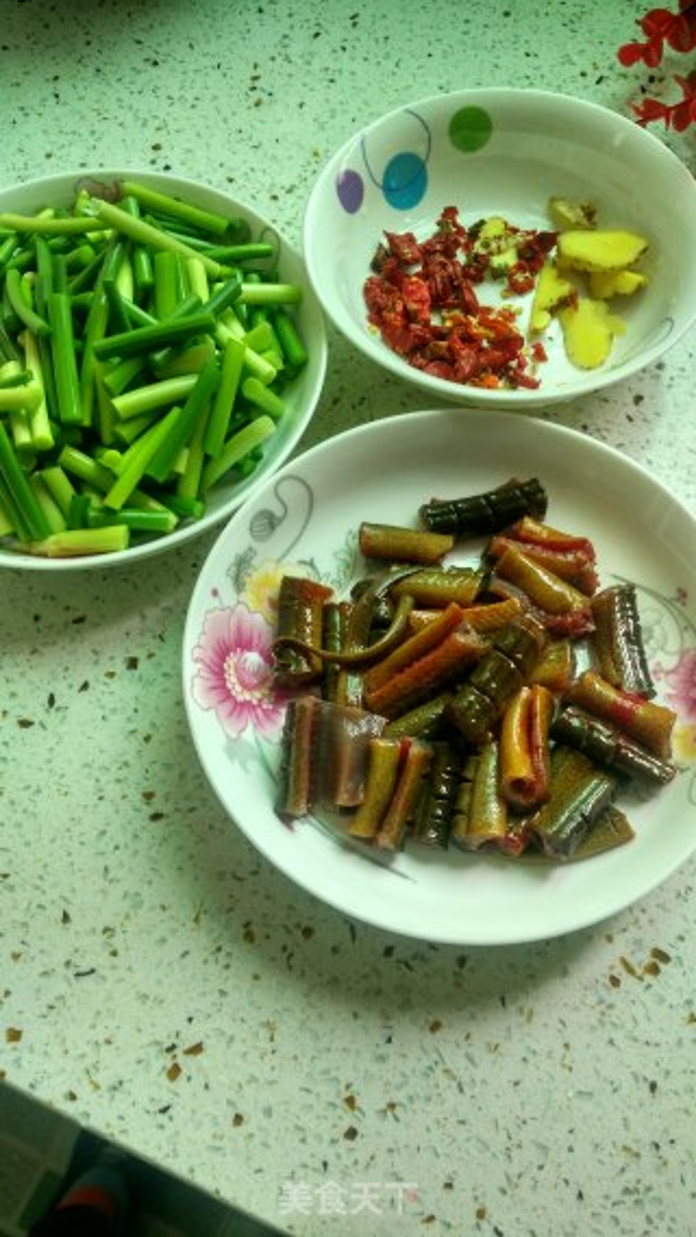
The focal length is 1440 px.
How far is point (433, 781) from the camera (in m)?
0.477
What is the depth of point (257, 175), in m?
0.623
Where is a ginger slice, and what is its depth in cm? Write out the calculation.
Pixel: (599, 248)
Opposite edges: (557, 251), (647, 246)
Size in pixels = √((647 - 557)² + (251 - 246)²) = 90 px
True size ≈ 3.5 cm
Distance = focal length · true size / size in pixels = 1440 · 3.5 / 90 = 56.0 cm
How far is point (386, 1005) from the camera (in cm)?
47.6
